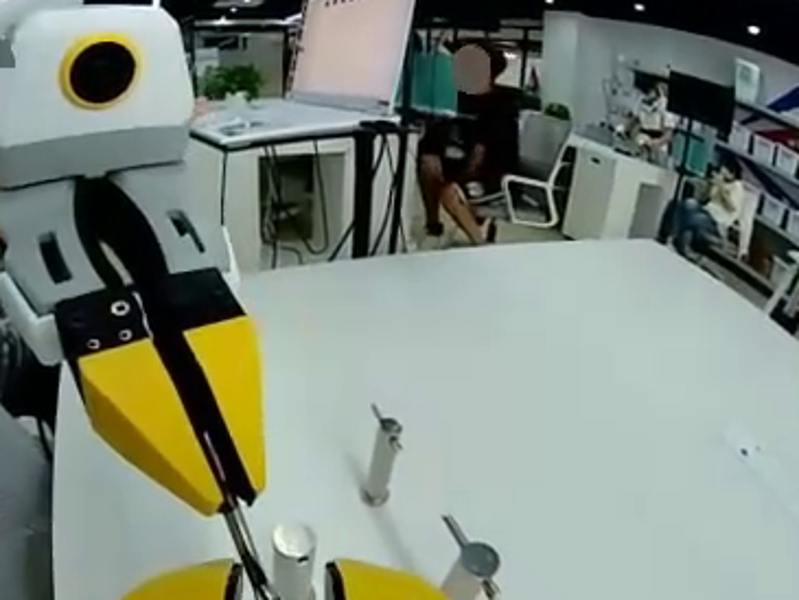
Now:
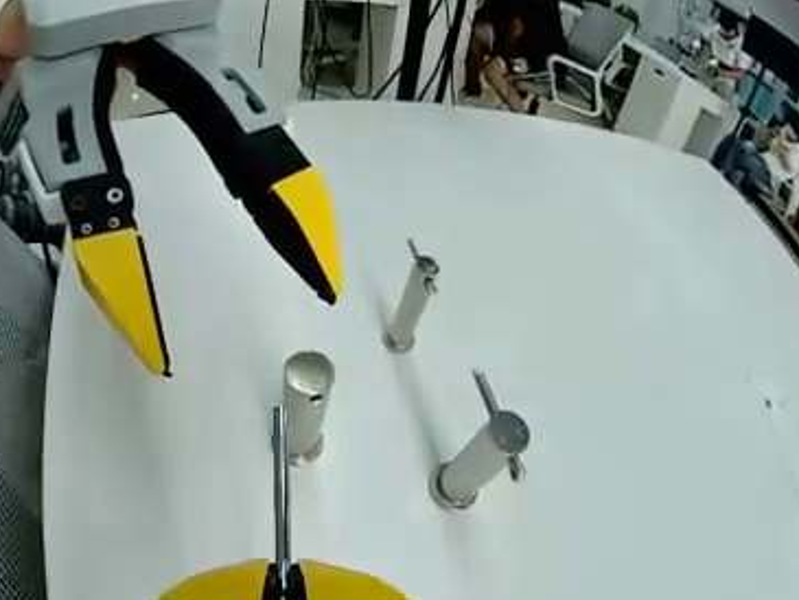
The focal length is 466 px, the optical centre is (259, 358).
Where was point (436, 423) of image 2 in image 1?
[416, 561]
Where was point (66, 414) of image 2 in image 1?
[64, 581]
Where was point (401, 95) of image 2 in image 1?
[356, 252]
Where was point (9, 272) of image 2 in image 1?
[2, 444]
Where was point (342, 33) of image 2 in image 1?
[295, 187]
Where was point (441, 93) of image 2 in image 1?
[393, 242]
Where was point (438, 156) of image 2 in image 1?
[394, 309]
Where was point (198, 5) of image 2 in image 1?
moved
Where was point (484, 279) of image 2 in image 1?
[448, 422]
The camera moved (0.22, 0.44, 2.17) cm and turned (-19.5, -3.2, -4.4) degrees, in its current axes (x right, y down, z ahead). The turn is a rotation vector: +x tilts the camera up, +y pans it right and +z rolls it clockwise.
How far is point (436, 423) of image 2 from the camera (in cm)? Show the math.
In image 1: (416, 561)
Lens distortion: too large to triangulate
Estimated depth ≈ 23.3 cm
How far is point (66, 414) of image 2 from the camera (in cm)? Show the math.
In image 1: (64, 581)
Lens distortion: too large to triangulate
Estimated depth ≈ 23.4 cm
